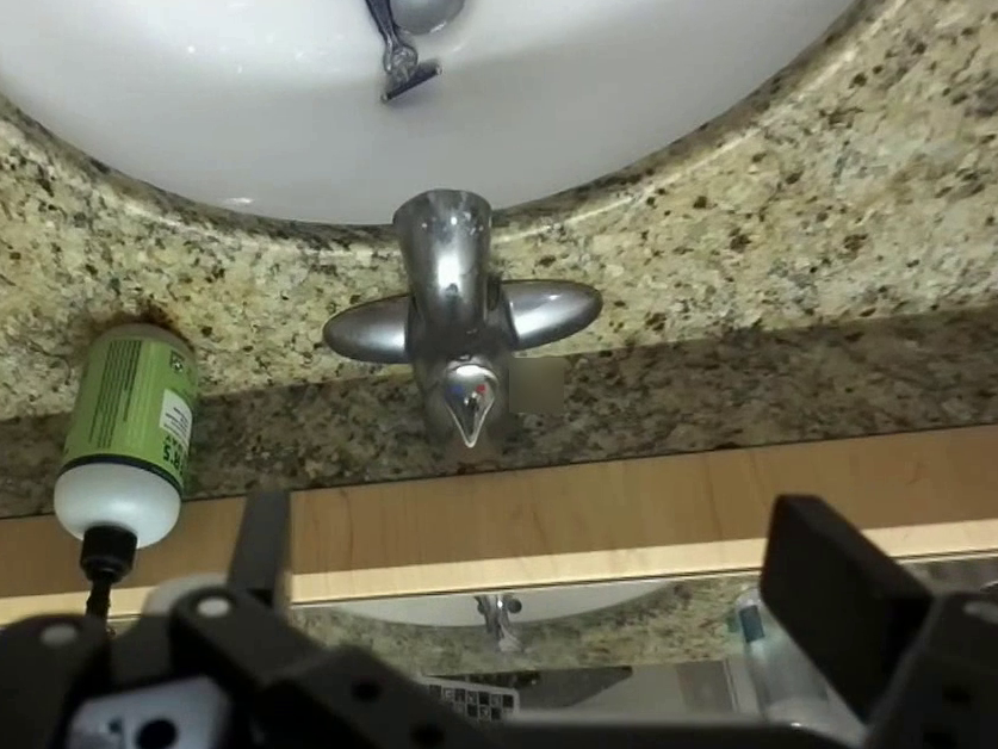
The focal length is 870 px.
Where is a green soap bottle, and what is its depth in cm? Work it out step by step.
Pixel: (131, 407)
Edge pixels: (62, 458), (182, 478)
Size in pixels = √((182 - 62)² + (478 - 458)²) = 122 px
Physical size ≈ 6.2 cm
Distance = focal length × physical size / size in pixels = 870 × 6.2 / 122 = 44.2 cm
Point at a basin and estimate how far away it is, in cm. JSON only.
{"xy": [180, 96], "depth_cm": 43.7}
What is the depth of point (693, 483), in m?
0.463
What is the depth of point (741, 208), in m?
0.441
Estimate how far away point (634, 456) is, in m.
0.480
